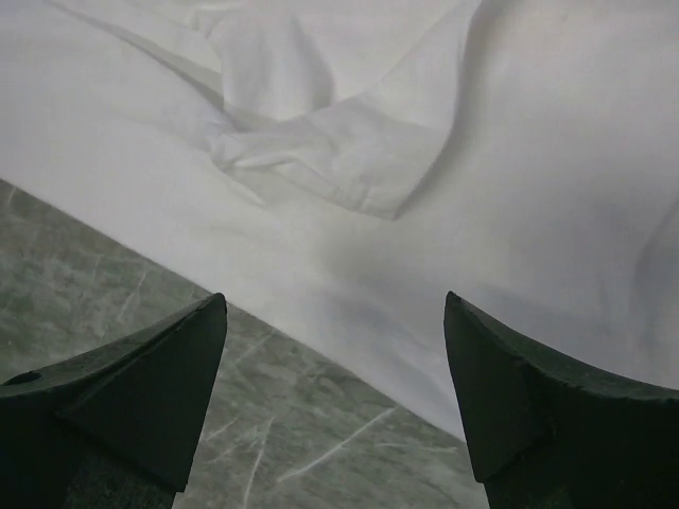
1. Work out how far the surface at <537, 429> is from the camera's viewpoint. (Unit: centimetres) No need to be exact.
Approximately 7 cm
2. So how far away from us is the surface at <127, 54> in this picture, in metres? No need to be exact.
Approximately 0.22 m
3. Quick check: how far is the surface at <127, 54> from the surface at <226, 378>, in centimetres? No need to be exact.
Approximately 19 cm
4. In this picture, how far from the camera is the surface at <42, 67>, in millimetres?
Approximately 236 mm
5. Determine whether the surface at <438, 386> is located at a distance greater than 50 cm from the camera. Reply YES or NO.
NO
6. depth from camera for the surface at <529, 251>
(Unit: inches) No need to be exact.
Approximately 8 in
